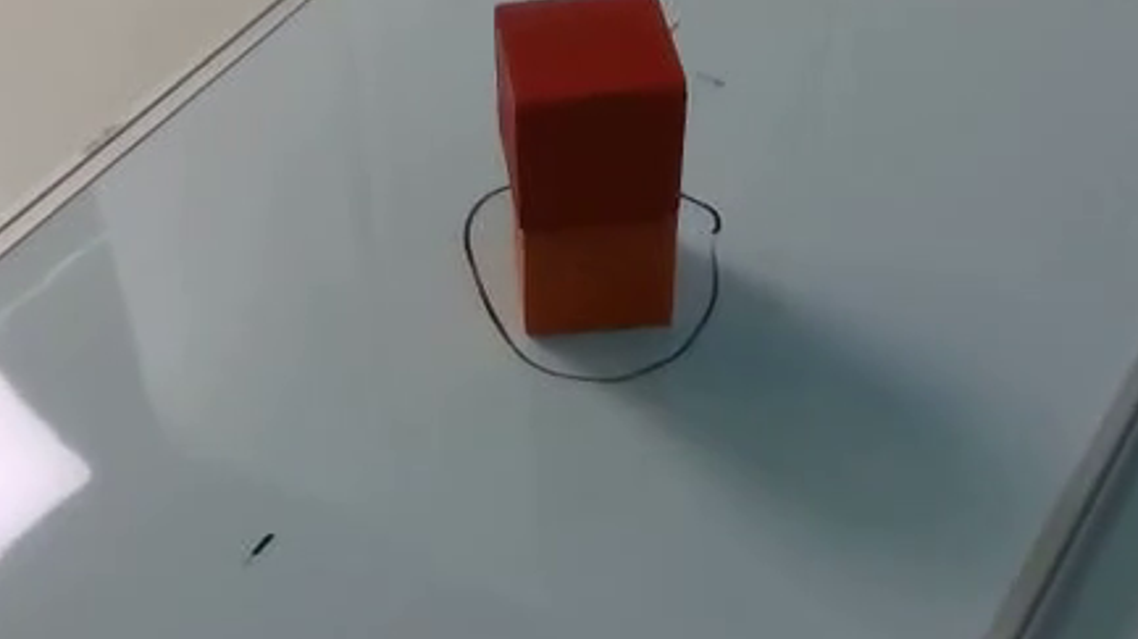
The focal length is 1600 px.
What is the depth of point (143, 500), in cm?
50.3
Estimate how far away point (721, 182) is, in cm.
58.2
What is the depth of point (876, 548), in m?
0.47
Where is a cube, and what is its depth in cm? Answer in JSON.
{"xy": [592, 93], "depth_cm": 45.8}
